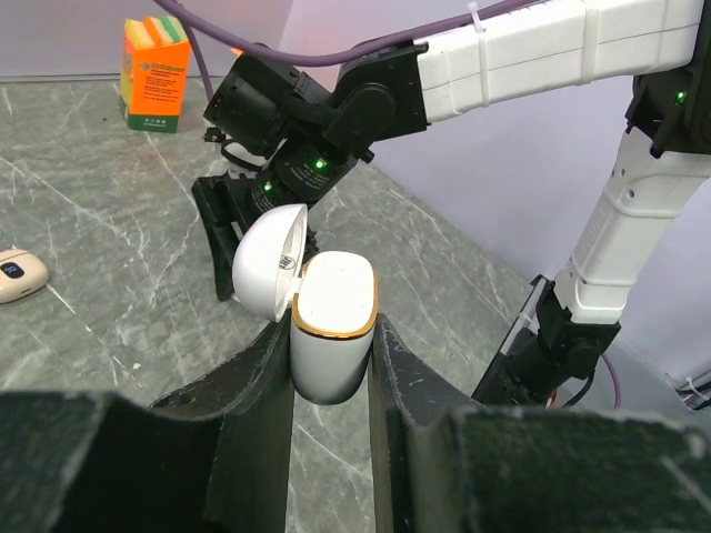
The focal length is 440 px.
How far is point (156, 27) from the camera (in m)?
0.571
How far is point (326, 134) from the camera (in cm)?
31.8
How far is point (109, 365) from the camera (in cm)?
36.8
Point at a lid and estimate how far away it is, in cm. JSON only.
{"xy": [270, 250], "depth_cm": 11.1}
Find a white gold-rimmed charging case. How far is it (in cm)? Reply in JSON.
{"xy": [331, 299], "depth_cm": 11.7}
